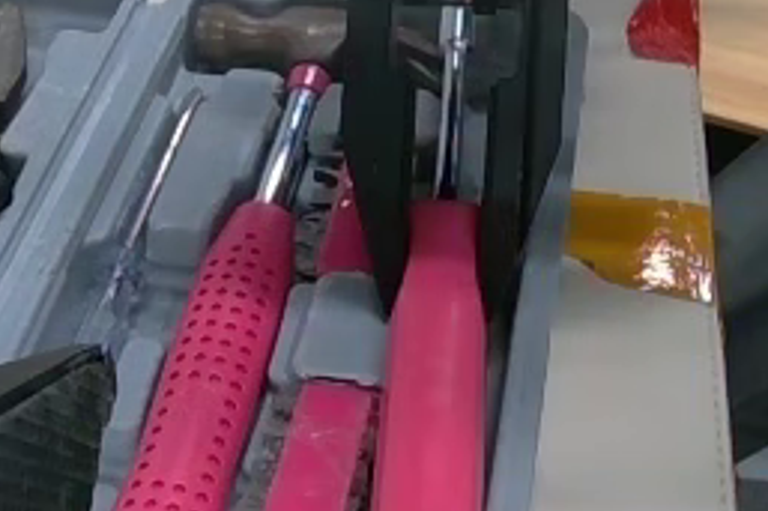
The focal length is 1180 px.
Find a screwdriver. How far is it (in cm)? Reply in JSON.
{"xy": [425, 500], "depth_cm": 22.9}
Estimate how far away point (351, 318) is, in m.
0.265
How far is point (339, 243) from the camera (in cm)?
27.7
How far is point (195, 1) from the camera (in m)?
0.347
